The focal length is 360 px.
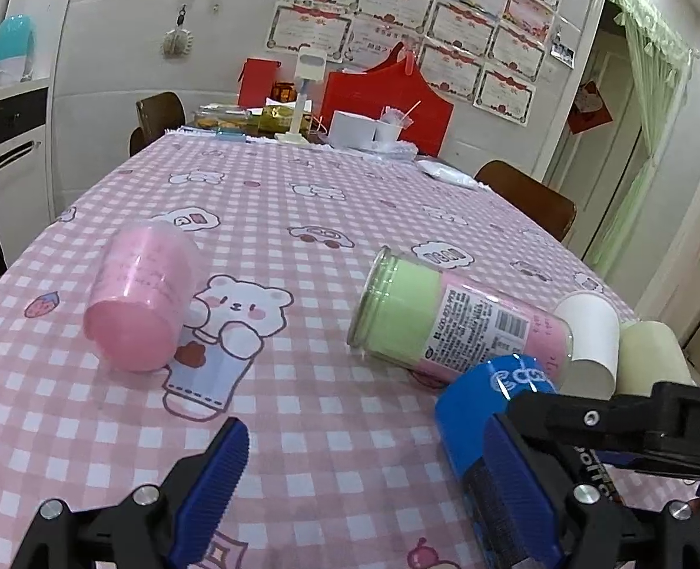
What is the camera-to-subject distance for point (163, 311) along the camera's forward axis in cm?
16.5

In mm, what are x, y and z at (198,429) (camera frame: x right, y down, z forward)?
(-77, 70, 159)

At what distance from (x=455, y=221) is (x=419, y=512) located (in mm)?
492

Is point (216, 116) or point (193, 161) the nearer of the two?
point (193, 161)

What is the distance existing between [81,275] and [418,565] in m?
0.30

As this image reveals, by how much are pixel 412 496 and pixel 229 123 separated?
35.37 inches

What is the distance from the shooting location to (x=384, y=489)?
15.5 cm

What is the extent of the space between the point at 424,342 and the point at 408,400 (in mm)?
39

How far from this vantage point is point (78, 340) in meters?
0.18

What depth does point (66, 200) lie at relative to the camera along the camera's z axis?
1143 mm

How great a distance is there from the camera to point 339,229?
413mm

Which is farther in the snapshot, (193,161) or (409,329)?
(193,161)

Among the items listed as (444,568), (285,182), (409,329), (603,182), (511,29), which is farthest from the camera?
(603,182)

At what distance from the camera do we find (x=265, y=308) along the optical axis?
0.26 meters

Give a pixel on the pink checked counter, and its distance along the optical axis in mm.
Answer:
[302,461], 160 mm

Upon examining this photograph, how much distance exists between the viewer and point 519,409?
0.419 ft

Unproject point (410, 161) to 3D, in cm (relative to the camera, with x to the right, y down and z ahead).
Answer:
(15.0, -31.5, 87.6)

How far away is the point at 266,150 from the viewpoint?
686mm
